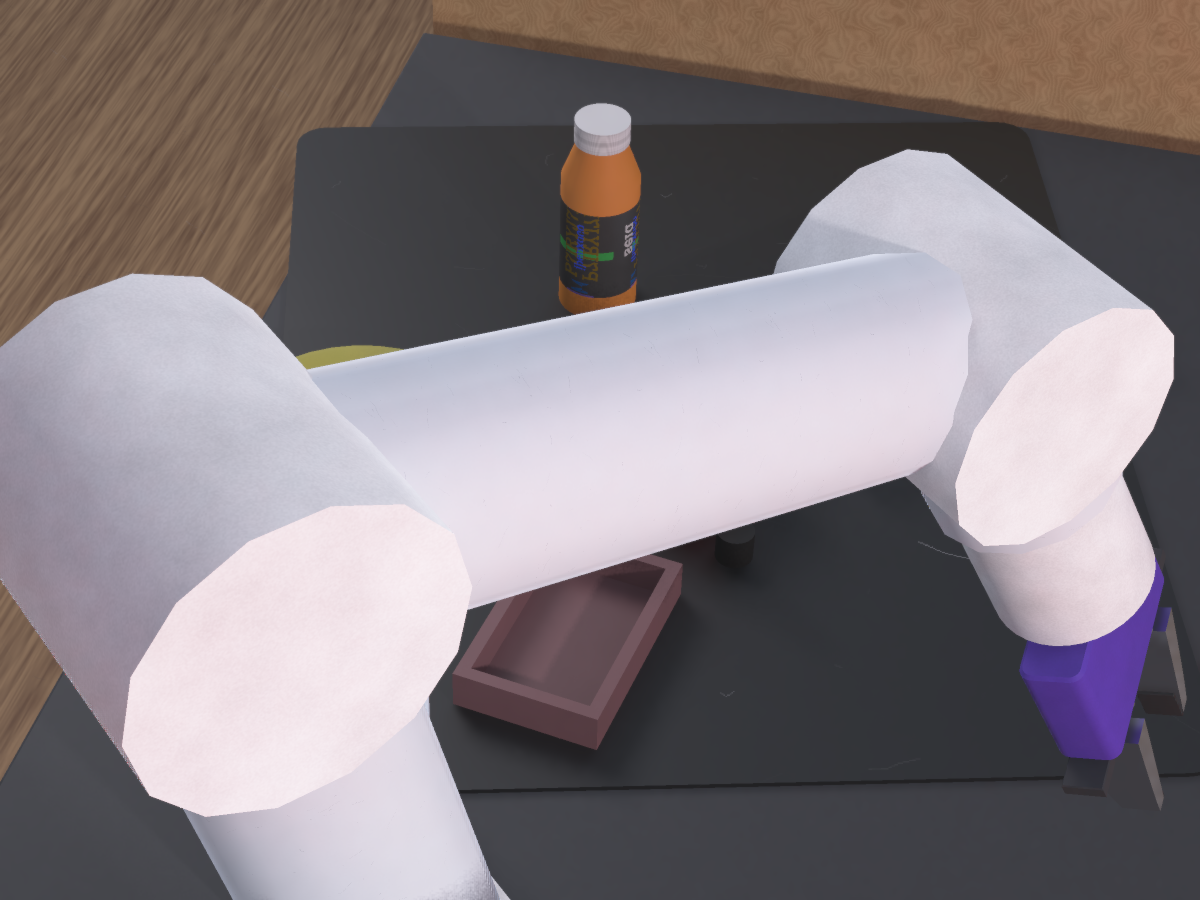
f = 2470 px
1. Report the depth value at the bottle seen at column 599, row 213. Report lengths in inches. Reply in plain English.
The depth of the bottle seen at column 599, row 213 is 51.9 inches.
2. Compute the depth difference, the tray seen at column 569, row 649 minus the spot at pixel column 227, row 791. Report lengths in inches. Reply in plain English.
The range offset of the tray seen at column 569, row 649 beyond the spot at pixel column 227, row 791 is 22.9 inches.
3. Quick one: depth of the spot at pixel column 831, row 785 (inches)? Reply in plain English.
Looking through the camera, the spot at pixel column 831, row 785 is about 44.2 inches away.
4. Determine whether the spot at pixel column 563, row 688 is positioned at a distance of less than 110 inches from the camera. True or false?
true
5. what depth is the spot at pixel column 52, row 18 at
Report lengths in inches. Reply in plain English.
The z-distance from the camera to the spot at pixel column 52, row 18 is 125.1 inches.
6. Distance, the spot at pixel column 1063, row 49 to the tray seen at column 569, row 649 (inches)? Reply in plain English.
The straight-line distance between the spot at pixel column 1063, row 49 and the tray seen at column 569, row 649 is 23.2 inches.
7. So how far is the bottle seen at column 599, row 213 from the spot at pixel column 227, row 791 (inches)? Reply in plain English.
Measured in 3D, the distance from the bottle seen at column 599, row 213 to the spot at pixel column 227, row 791 is 30.0 inches.
